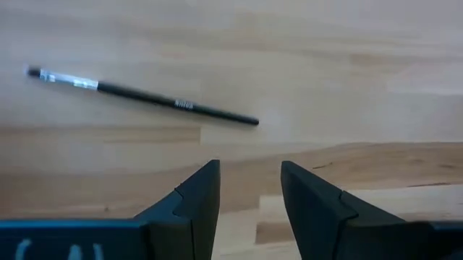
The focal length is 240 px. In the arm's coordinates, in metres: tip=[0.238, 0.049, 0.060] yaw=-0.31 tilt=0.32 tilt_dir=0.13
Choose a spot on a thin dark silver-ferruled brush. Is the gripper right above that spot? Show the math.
Thin dark silver-ferruled brush: pixel (141, 97)
Going straight down, the gripper lands at: (222, 140)
Offset right in the picture: about -0.052 m
Offset up in the picture: about 0.033 m
Picture right, in the arm's axes = (cos(yaw), sin(yaw)) = (cos(-0.31), sin(-0.31)) = (0.952, -0.305)
Picture up, in the arm's axes = (-sin(yaw), cos(yaw)) = (0.305, 0.952)
Move = offset right * picture right + offset up * picture up = -0.052 * (0.952, -0.305) + 0.033 * (0.305, 0.952) = (-0.039, 0.047) m
Target = tip + move = (0.238, 0.049) + (-0.039, 0.047) = (0.199, 0.096) m
Length of the move = sqrt((-0.039)^2 + 0.047^2) = 0.061 m
Lined up (within 0.02 m)? 0.061 >= 0.02, so no
